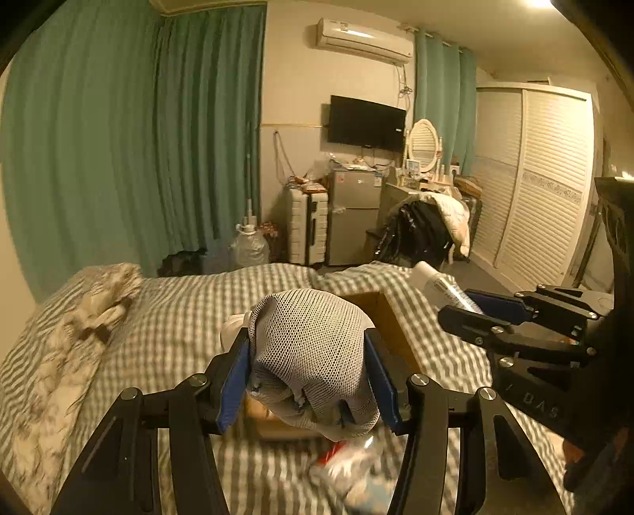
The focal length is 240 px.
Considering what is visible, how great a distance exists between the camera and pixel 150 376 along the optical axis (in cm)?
31.2

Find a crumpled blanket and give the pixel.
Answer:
(79, 329)

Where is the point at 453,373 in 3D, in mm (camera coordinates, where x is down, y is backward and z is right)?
(171, -328, 244)

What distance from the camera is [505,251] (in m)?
1.835

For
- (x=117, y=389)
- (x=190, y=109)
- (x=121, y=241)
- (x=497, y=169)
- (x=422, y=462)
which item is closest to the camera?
(x=422, y=462)

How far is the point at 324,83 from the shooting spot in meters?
1.623

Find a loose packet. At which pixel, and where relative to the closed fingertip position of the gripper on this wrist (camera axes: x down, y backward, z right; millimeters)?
(352, 471), offset (232, -109, 61)

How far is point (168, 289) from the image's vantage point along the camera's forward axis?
20.28 inches

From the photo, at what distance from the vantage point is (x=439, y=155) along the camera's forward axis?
1976 millimetres

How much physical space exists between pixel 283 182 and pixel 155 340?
1886 mm

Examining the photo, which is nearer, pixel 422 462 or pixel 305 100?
pixel 422 462

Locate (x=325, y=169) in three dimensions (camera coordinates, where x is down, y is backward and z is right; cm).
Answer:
(-87.4, -197.6, 15.4)

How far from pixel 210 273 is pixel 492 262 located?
269.3cm

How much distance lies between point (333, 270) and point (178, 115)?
1.919m

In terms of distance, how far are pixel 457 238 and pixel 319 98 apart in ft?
5.197

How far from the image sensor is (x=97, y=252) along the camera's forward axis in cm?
90.1

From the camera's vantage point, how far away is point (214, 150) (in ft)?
5.801

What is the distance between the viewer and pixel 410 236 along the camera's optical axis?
1223mm

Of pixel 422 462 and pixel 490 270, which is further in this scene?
pixel 490 270

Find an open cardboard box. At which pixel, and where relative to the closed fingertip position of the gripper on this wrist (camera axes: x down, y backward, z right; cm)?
[390, 329], offset (5.7, -23.0, 13.0)
